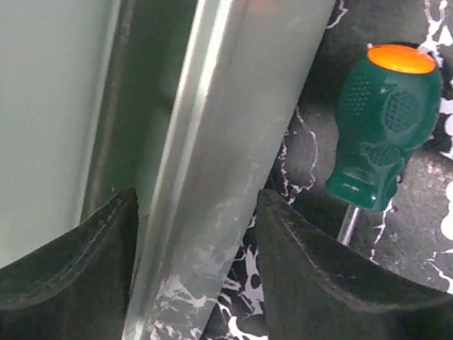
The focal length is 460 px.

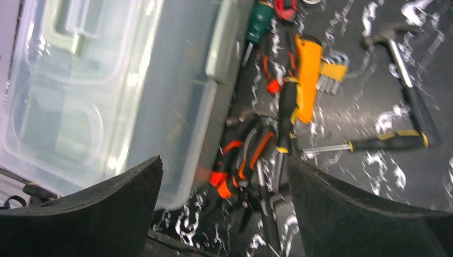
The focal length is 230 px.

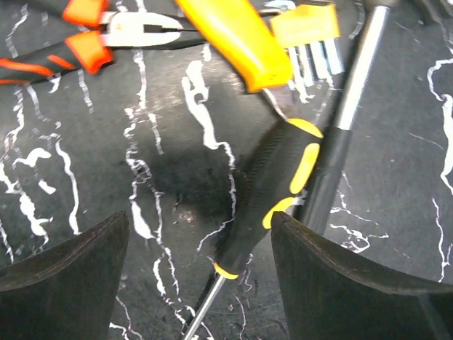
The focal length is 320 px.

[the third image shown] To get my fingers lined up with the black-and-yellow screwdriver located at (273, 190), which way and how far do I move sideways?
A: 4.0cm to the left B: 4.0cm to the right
B
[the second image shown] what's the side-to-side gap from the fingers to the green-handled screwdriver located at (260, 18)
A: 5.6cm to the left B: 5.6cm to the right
B
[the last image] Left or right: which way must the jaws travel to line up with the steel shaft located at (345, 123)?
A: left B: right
B
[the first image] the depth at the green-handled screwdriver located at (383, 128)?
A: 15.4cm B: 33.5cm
A
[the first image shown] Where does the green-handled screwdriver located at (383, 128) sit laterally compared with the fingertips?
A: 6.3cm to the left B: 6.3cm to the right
B
